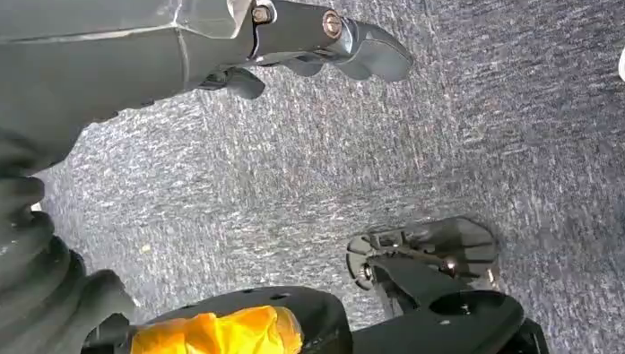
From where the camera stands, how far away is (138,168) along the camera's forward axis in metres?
0.78

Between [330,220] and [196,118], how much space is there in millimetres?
312

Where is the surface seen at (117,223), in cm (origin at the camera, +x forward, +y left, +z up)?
(83.4, 42.4, -10.1)

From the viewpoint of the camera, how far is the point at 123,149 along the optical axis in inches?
31.41

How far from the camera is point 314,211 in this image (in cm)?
61.0

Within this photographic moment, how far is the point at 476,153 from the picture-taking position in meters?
0.49

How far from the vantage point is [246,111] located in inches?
25.52

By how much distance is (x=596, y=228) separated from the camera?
44.1 cm

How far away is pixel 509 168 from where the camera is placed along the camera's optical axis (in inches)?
18.75

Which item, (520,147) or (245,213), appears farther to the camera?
(245,213)

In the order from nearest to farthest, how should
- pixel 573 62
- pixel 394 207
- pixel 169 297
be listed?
pixel 573 62 → pixel 394 207 → pixel 169 297

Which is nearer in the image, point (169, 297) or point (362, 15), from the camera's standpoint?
point (362, 15)

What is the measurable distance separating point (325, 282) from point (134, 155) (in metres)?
0.47

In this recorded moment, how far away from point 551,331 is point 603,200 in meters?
0.17

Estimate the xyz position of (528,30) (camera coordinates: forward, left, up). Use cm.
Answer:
(45.1, -25.7, 17.6)

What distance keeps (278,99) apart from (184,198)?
279 mm

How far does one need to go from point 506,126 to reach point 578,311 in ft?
0.78

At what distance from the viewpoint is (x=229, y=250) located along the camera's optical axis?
0.70 m

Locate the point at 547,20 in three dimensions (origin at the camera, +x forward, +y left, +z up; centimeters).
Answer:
(44.2, -27.5, 18.4)

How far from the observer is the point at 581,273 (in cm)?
45.2

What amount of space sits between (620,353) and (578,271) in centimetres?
10.1

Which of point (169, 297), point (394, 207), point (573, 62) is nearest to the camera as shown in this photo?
point (573, 62)

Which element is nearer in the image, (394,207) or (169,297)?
(394,207)
